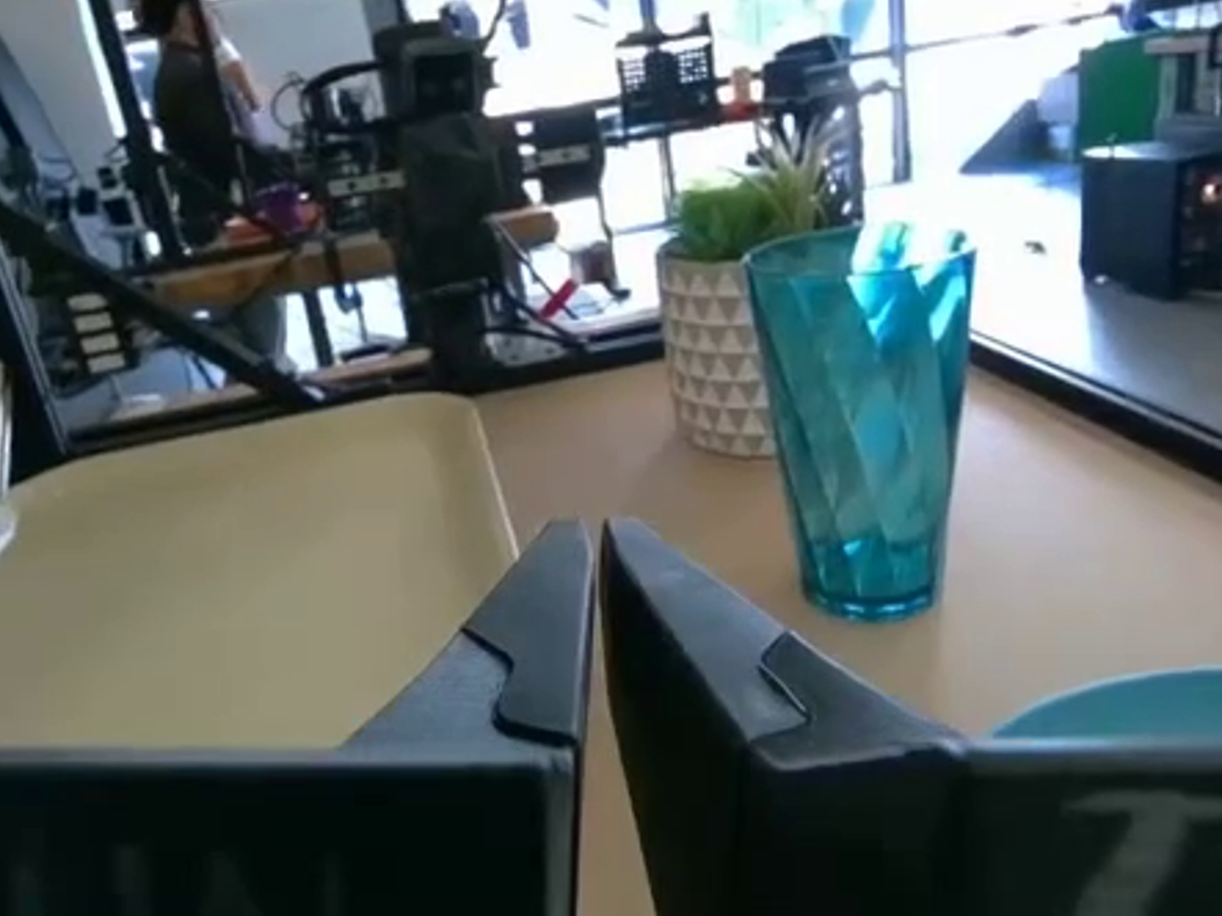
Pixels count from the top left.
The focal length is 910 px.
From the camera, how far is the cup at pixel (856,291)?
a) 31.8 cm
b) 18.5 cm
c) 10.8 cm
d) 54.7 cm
a

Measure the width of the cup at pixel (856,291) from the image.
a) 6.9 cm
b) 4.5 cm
a

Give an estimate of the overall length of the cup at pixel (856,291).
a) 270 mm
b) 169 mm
b

